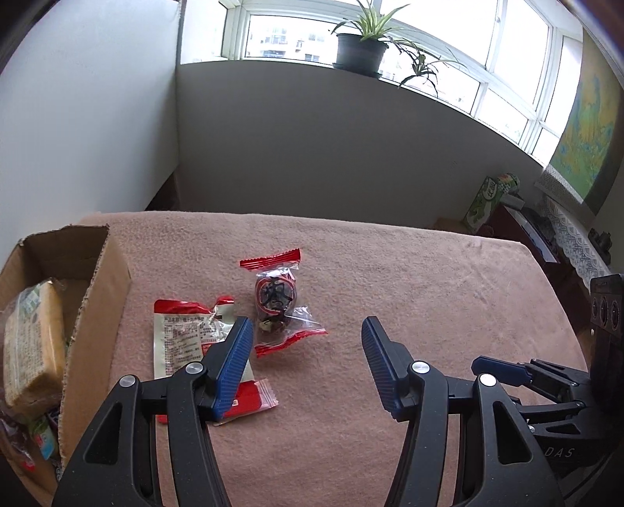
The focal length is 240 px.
What depth does the camera see the flat packet at (183, 343) at?
=> 6.2 inches
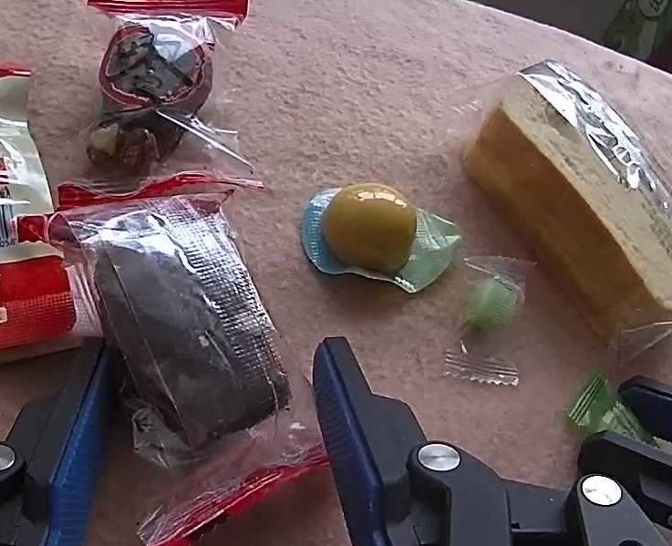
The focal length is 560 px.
What depth does the camera see the surface at (142, 385) at?
=> 4.1 inches
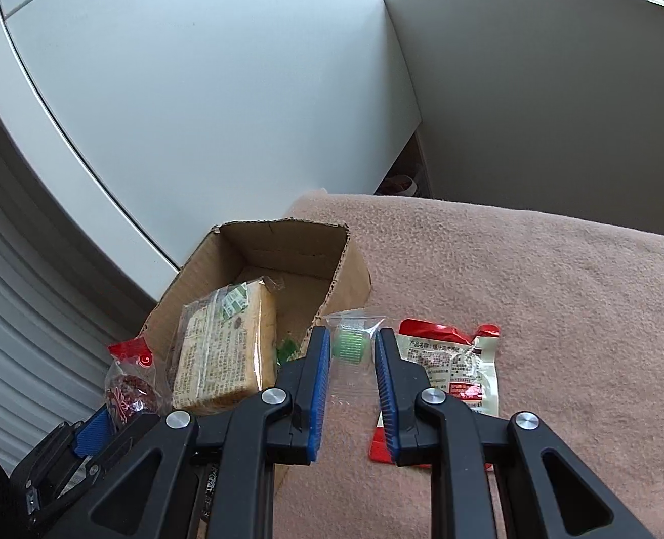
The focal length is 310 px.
What depth does the camera see the green candy at (348, 342) at?
=> 4.6 inches
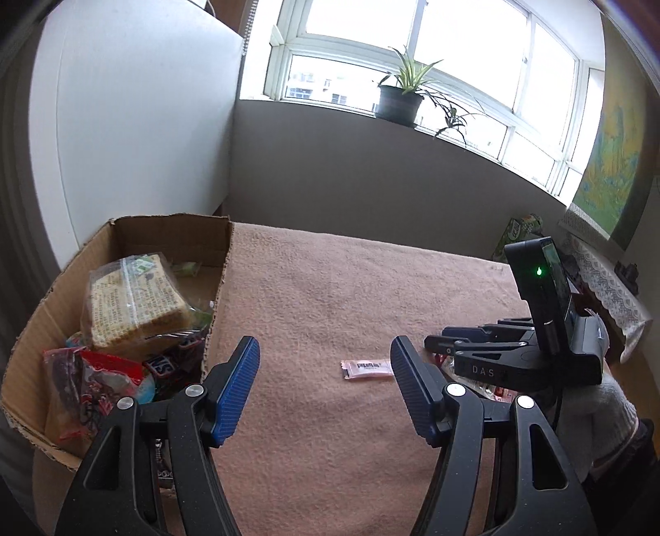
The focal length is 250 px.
What depth does the camera see the cardboard box at (136, 243) at?
=> 9.7 inches
